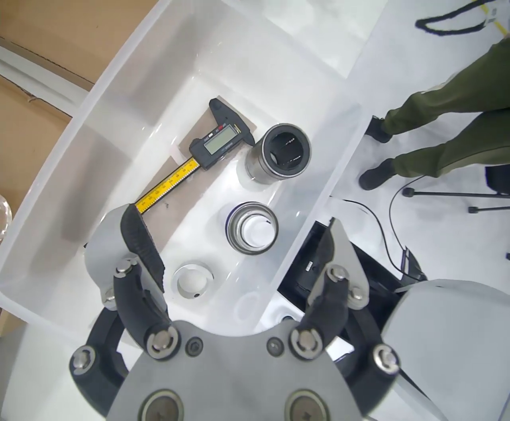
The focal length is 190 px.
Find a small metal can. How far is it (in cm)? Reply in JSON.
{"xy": [282, 154], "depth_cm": 20.7}
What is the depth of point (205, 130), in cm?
23.4
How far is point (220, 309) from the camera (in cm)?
24.4
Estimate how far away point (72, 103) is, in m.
0.210
